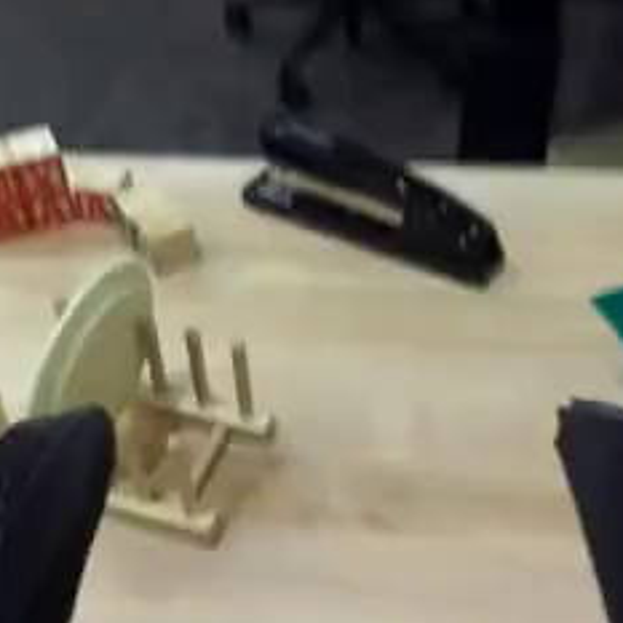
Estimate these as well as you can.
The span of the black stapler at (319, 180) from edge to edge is 6 cm.
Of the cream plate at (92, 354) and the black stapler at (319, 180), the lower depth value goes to the cream plate.
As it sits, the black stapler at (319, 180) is 6 cm tall.
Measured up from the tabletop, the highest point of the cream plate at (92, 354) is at 12 cm.
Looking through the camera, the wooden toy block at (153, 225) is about 61 cm away.
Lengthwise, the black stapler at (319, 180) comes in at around 16 cm.
